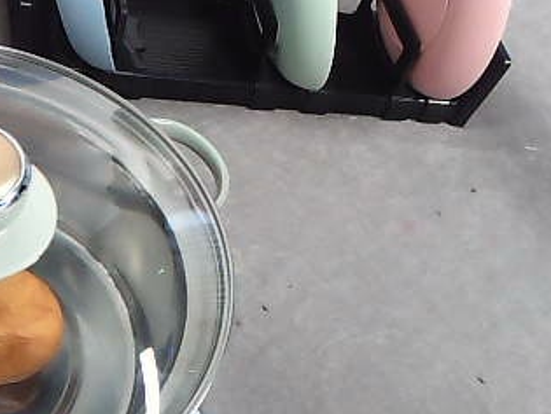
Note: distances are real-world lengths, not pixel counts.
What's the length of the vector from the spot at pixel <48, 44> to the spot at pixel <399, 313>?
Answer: about 32.0 cm
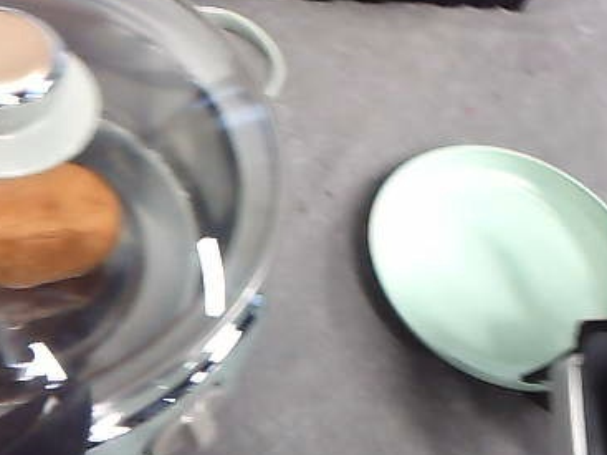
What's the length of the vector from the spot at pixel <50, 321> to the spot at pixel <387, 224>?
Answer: about 22.4 cm
